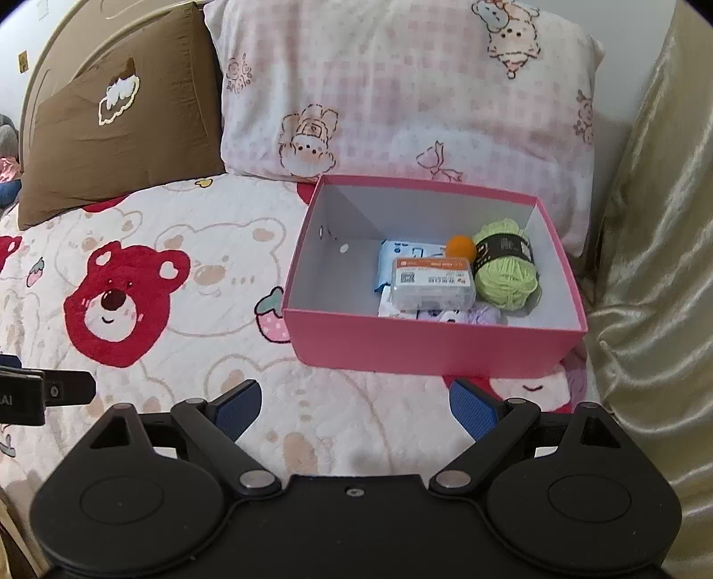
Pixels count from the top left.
Which is the closer of the two, the pink box seen at [428, 343] or the pink checked pillow seen at [401, 98]? Reply in plain English.
Of the pink checked pillow seen at [401, 98] and the pink box seen at [428, 343], the one nearer the lens is the pink box.
Measure the pink checked pillow seen at [401, 98] to the pink box seen at [428, 343], straight line. Reply in plain English.
The pink box seen at [428, 343] lies at a distance from the pink checked pillow seen at [401, 98] of about 35.5 centimeters.
Length of the straight line joining the small orange ball seen at [460, 246] and point [389, 324]? Reply in plain English.
As the crow flies, the small orange ball seen at [460, 246] to point [389, 324] is 17.4 centimeters.
The small orange ball seen at [460, 246]: less than 94 centimeters from camera?
Yep.
distance from camera to point [562, 76]? Reply in plain English.
The depth of point [562, 76] is 31.0 centimeters.
If I'm looking through this camera, how far away is point [500, 397]? Reply in plain English.
In this image, the depth of point [500, 397] is roughly 32.9 centimeters.
distance camera point [283, 79]
Reply in plain English.
The picture puts point [283, 79] at a depth of 42.2 centimeters.
Tell me how much more distant point [172, 146] is than point [389, 324]. Reply in plain English.
From the viewpoint, point [172, 146] is farther than point [389, 324] by approximately 22.5 centimeters.
